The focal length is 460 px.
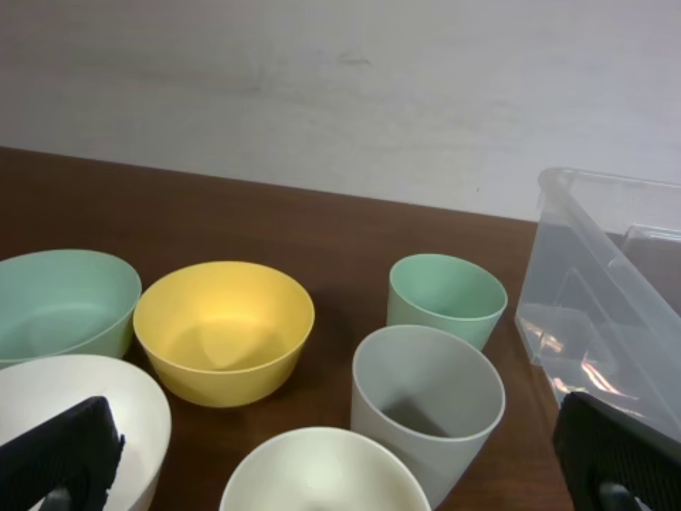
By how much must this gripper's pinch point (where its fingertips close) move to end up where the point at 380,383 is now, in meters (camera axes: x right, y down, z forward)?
(0.024, 0.042, 0.176)

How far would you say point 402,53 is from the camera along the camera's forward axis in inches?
20.92

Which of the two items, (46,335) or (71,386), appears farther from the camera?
(46,335)

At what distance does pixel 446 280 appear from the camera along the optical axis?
34.1cm

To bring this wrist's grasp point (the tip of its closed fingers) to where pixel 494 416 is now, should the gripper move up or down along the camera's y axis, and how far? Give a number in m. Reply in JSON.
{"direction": "down", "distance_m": 0.041}

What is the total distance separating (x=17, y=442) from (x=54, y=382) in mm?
211

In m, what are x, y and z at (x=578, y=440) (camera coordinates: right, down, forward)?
(0.046, 0.036, 0.087)

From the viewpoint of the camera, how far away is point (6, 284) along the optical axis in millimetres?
331

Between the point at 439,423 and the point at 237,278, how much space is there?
0.603 feet

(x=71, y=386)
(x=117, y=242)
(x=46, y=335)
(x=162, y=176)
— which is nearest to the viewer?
(x=71, y=386)

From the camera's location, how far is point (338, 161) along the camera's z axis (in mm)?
604

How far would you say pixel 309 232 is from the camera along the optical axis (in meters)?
0.522

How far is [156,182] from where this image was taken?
59.5 cm

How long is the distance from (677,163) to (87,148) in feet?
2.516

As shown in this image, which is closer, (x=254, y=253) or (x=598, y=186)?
(x=598, y=186)

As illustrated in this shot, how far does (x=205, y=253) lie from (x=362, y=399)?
0.292 m

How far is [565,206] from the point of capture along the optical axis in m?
0.301

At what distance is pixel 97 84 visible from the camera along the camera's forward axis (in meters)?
0.583

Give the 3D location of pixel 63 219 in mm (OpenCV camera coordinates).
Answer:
(-294, -38, 487)

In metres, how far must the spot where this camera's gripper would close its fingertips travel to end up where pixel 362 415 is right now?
0.134

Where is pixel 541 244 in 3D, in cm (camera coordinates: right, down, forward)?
(15.0, -0.8, 34.2)

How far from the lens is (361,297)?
42.6 cm

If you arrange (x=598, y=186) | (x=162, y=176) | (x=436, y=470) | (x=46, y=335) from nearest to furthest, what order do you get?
(x=436, y=470) < (x=46, y=335) < (x=598, y=186) < (x=162, y=176)

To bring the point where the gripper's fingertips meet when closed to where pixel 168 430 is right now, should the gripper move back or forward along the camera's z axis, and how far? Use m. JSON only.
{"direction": "forward", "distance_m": 0.130}

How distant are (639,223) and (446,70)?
275 mm

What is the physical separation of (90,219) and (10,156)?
23.0cm
